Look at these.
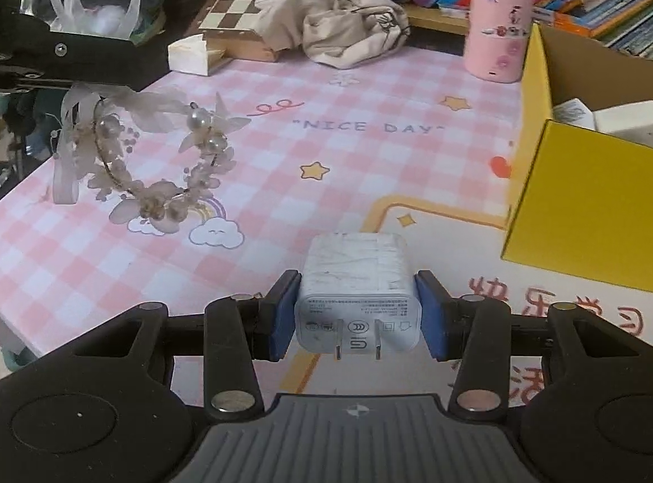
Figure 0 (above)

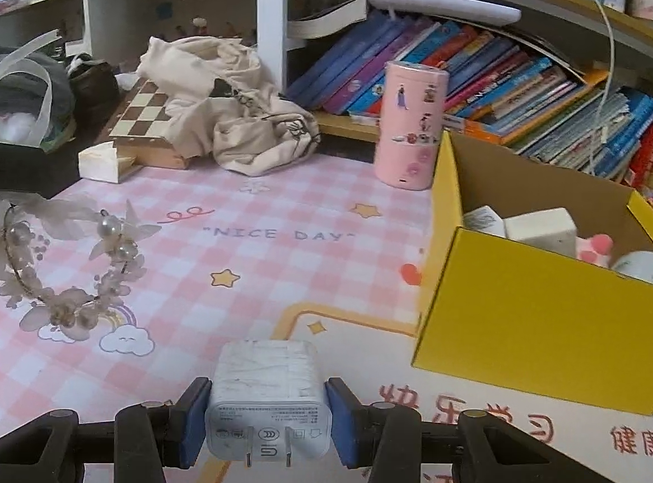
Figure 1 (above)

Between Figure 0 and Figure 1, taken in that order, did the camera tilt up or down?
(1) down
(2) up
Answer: (2) up
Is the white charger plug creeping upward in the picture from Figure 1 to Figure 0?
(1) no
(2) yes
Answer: (2) yes
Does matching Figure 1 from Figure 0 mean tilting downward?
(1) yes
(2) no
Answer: (2) no
